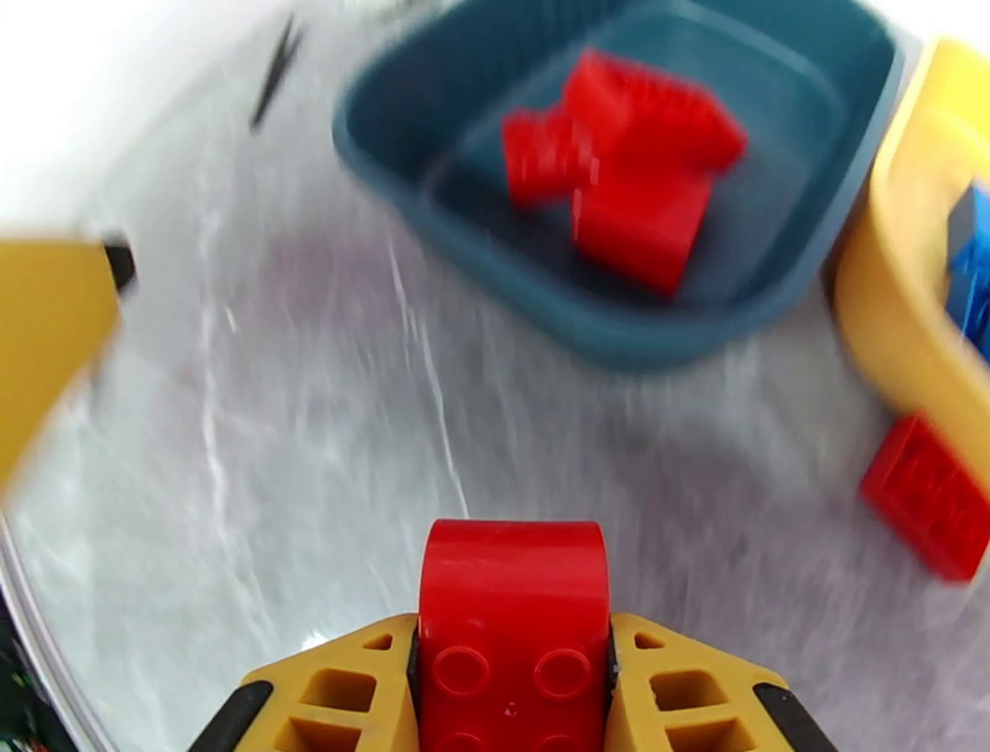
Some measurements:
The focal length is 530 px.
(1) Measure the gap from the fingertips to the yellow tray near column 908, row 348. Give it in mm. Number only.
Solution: 140
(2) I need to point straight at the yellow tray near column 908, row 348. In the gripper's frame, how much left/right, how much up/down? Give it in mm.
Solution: right by 123, then up by 36
